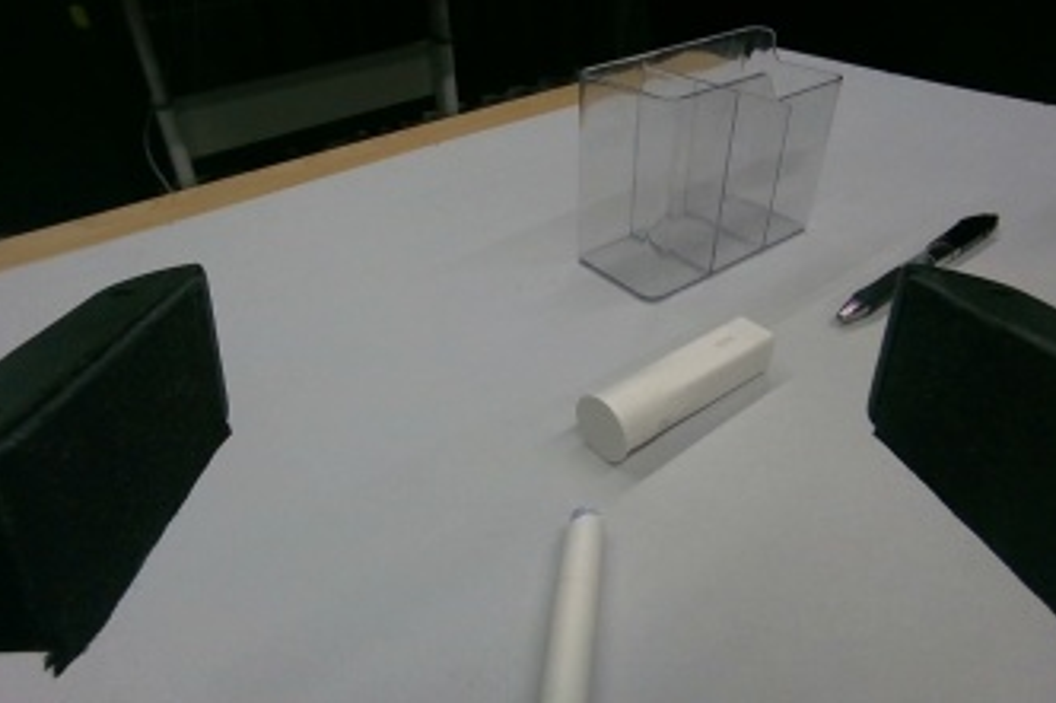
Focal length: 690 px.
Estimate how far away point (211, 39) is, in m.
1.96
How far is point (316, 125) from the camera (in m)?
1.89
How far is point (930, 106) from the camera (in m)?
0.55
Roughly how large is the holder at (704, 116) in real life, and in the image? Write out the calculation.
Physical size ≈ 13.0 cm
Edges: (710, 39), (710, 275)
Size in pixels = 275 - 39 = 236 px
